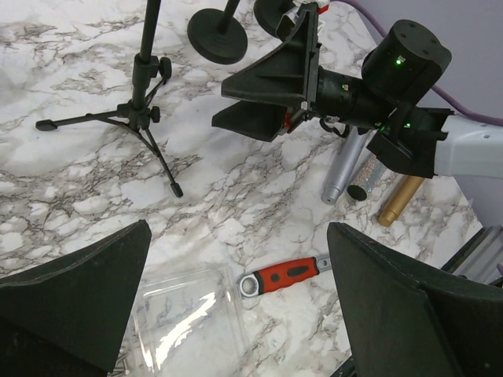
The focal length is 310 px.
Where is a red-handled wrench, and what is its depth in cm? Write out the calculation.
Pixel: (284, 274)
Edges: (280, 263), (287, 286)
Apparent span = √((287 − 280)² + (286 − 263)²) = 24 px
Actual span ≈ 3.4 cm
Distance from the camera = focal length × actual span / apparent span = 310 × 3.4 / 24 = 43.9 cm
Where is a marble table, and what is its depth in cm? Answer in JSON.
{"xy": [63, 196], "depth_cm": 37.8}
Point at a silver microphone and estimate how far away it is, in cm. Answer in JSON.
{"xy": [346, 169], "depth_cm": 54.7}
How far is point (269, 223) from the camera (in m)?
0.484
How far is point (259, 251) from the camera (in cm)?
46.3
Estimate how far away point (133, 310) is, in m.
0.372
